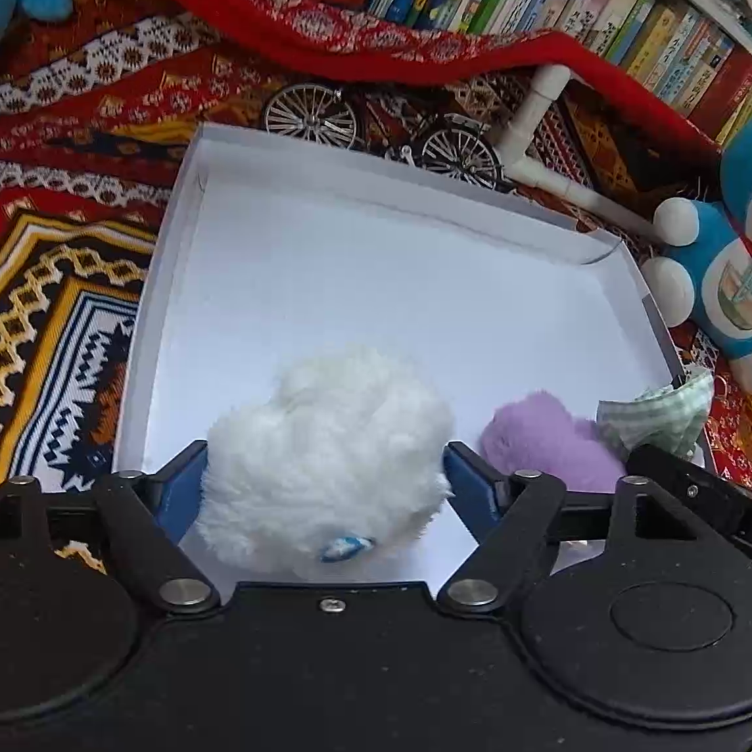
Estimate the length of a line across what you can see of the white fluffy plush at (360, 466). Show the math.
Actual size ≈ 6.6 cm
Edge pixels: (208, 447), (445, 478)
Size in pixels = sqrt((445 - 208)^2 + (478 - 447)^2) = 239 px
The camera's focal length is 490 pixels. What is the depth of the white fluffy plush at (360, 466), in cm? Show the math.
Depth = focal length * actual size / size in pixels = 490 * 6.6 / 239 = 13.5 cm
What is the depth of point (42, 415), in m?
0.160
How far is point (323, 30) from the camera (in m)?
0.277
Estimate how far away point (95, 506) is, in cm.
8.3
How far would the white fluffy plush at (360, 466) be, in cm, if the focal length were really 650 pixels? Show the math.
Depth = focal length * actual size / size in pixels = 650 * 6.6 / 239 = 17.9 cm
